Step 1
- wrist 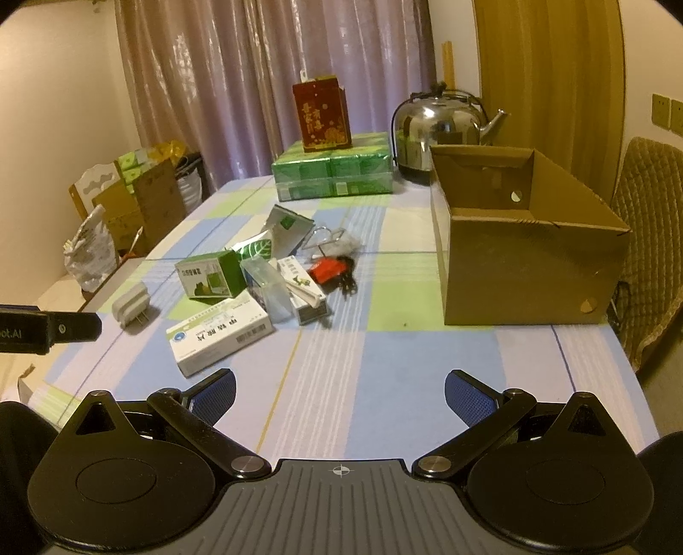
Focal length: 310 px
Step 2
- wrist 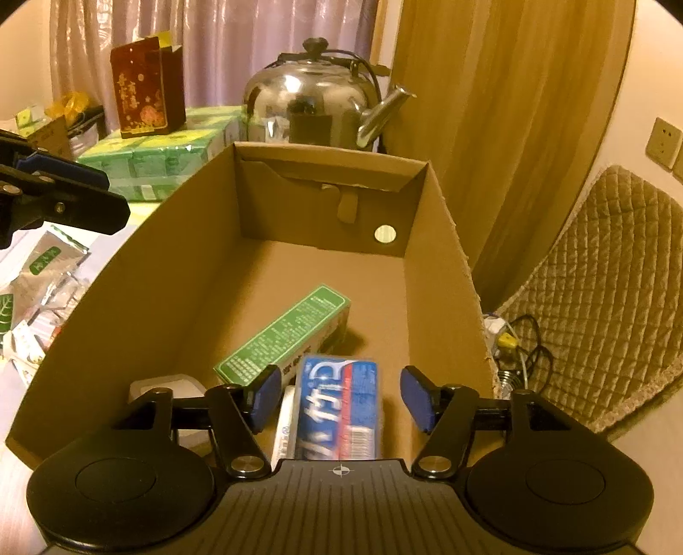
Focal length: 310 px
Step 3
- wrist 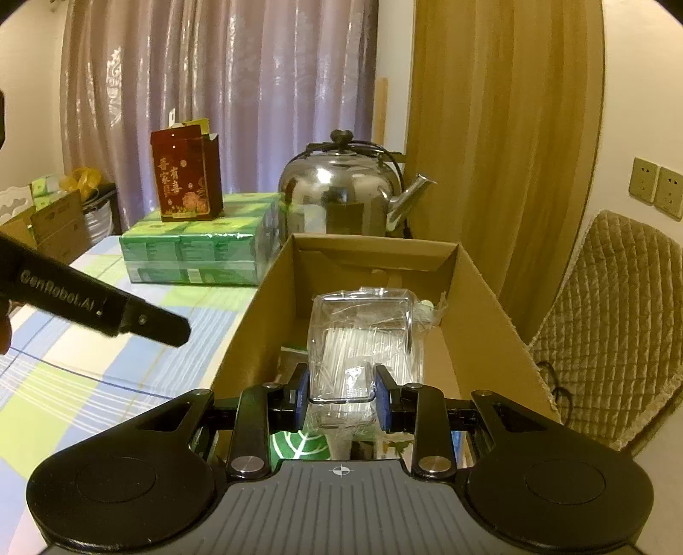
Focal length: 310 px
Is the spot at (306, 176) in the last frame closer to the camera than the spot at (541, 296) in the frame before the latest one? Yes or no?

Yes.

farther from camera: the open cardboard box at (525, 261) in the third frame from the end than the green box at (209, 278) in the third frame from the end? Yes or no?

No.

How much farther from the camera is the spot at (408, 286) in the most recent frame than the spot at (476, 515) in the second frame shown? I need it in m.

0.36 m.

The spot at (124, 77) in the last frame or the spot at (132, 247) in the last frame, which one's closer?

The spot at (132, 247) in the last frame.

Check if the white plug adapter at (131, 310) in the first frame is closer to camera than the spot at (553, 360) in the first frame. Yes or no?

No.

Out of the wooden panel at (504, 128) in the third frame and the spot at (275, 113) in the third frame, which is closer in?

The wooden panel at (504, 128) in the third frame.

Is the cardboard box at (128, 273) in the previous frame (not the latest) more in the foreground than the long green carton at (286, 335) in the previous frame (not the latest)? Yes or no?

Yes.

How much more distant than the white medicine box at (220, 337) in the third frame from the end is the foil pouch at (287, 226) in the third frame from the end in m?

0.18 m.

